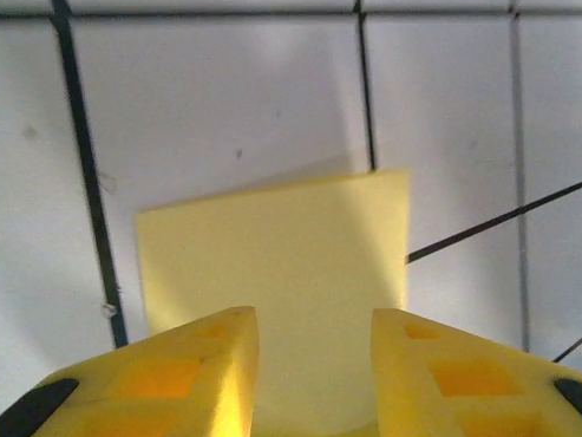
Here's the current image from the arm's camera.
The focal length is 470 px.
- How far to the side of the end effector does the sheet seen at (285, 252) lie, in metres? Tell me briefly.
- Approximately 0.009 meters left.
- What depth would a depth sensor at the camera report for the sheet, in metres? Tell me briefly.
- 0.160 meters from the camera.
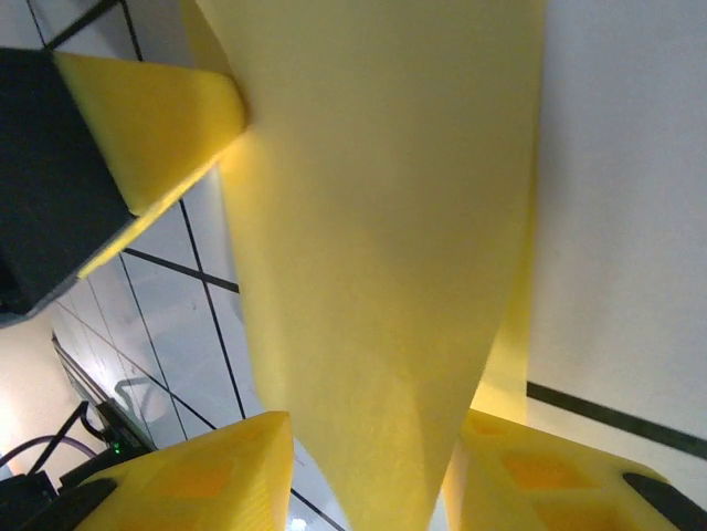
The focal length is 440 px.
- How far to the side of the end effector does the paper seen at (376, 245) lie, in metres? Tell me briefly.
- Approximately 0.003 meters right.
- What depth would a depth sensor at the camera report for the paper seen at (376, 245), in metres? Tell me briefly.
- 0.101 meters from the camera.
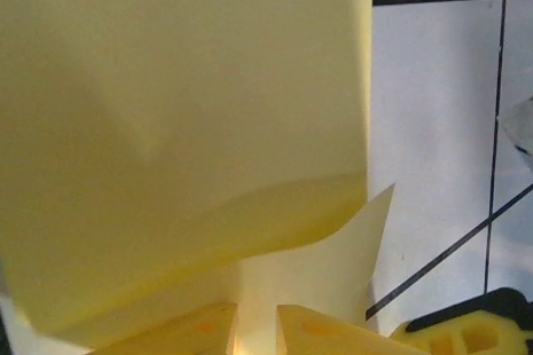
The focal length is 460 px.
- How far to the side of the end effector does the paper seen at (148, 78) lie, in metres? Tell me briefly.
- Approximately 0.021 meters left.
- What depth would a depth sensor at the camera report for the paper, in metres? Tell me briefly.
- 0.086 meters from the camera.
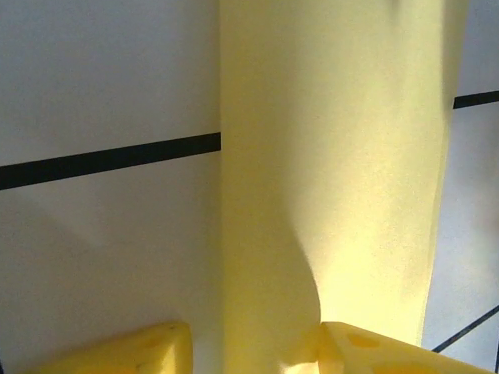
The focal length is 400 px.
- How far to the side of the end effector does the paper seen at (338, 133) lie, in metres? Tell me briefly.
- Approximately 0.022 meters right.
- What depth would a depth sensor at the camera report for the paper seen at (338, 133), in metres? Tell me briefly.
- 0.100 meters from the camera.
